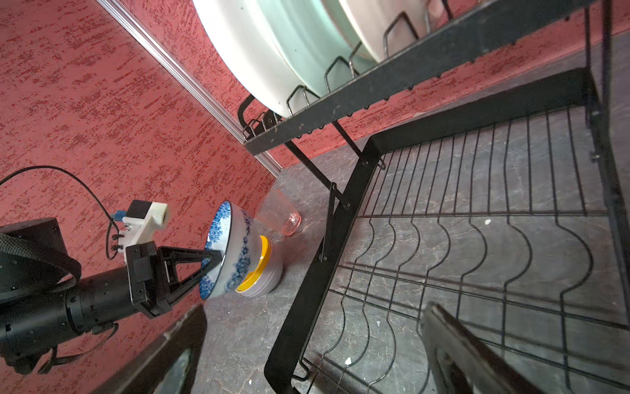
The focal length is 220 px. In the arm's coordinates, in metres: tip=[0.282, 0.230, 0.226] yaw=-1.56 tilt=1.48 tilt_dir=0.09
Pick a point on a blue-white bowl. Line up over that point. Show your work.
Blue-white bowl: at (233, 237)
Where the gripper would land: below the image
Gap right in the image ≈ -0.118 m
Gap up in the image ≈ 0.129 m
Image right, in the arm's axes = (cos(yaw), sin(yaw)) = (cos(-1.56), sin(-1.56)) = (0.011, -1.000)
Image up, in the arm's axes = (-sin(yaw), cos(yaw)) = (1.000, 0.011)
Move = gap right * image right + gap up * image up = -0.118 * (0.011, -1.000) + 0.129 * (1.000, 0.011) = (0.128, 0.119) m
Target = tip + move = (0.282, 0.230) + (0.128, 0.119) = (0.410, 0.349) m
Length of the move = sqrt(0.128^2 + 0.119^2) = 0.175 m
Lined up before the move (within 0.02 m)? 0.175 >= 0.02, so no
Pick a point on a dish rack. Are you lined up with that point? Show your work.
Dish rack: at (471, 222)
Where the gripper would land: below the image
Gap right in the image ≈ 0.095 m
Gap up in the image ≈ 0.148 m
Image right, in the arm's axes = (cos(yaw), sin(yaw)) = (cos(-1.56), sin(-1.56)) = (0.011, -1.000)
Image up, in the arm's axes = (-sin(yaw), cos(yaw)) = (1.000, 0.011)
Move = gap right * image right + gap up * image up = 0.095 * (0.011, -1.000) + 0.148 * (1.000, 0.011) = (0.149, -0.093) m
Target = tip + move = (0.282, 0.230) + (0.149, -0.093) = (0.431, 0.137) m
Length of the move = sqrt(0.149^2 + (-0.093)^2) = 0.176 m
Lined up (within 0.02 m)? 0.176 >= 0.02, so no
